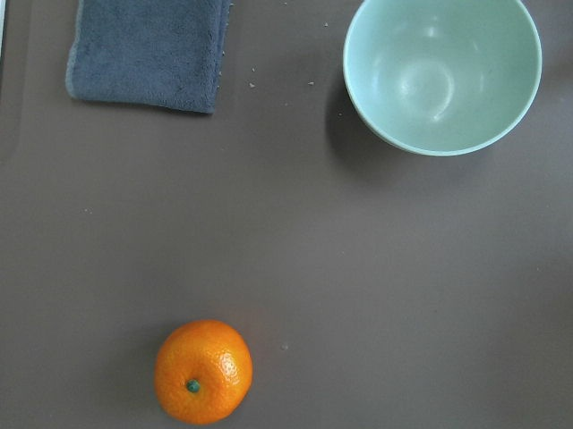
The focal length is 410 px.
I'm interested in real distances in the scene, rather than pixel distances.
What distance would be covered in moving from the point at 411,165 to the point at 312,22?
0.482 ft

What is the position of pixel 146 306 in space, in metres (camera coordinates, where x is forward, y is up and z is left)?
(0.349, -0.078, 0.119)

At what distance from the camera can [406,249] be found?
13.31 inches

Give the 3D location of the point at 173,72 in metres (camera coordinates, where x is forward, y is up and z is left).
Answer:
(0.346, 0.117, 0.095)

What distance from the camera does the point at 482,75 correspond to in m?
0.320

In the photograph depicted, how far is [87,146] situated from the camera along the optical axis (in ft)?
1.171

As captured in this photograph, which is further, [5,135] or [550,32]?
[5,135]

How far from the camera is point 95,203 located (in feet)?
1.164

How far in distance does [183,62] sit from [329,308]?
0.782 feet

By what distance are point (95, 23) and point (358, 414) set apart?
0.393 meters

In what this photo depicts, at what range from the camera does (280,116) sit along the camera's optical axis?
0.348 meters

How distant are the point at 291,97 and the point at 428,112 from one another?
0.368 ft

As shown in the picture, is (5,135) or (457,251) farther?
(5,135)

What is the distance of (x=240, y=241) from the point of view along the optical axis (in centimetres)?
34.7

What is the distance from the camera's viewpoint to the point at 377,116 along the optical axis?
318 millimetres

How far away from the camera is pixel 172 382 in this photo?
28.8 cm

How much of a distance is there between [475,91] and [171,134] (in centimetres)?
24.9

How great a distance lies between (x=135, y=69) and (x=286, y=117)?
0.437 ft

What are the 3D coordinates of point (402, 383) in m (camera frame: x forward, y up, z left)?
(0.334, -0.138, -0.093)

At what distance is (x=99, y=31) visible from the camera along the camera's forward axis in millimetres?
351
